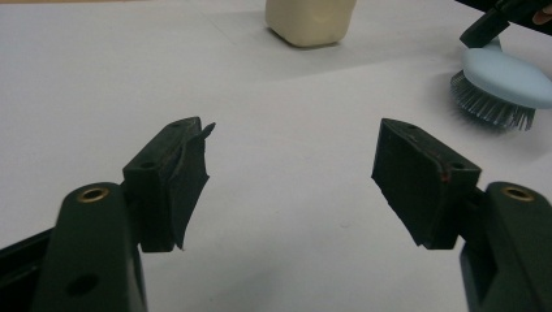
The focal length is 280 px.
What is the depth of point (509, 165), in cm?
21.3
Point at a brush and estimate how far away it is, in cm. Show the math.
Position in the image: (500, 87)
Endpoints: (462, 60), (534, 113)
Span in pixels = √((534 − 462)² + (113 − 60)²) = 89 px
True span ≈ 7.5 cm
Depth = focal length × true span / span in pixels = 280 × 7.5 / 89 = 23.6 cm
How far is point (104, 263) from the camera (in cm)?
5.3
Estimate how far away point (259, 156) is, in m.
0.186
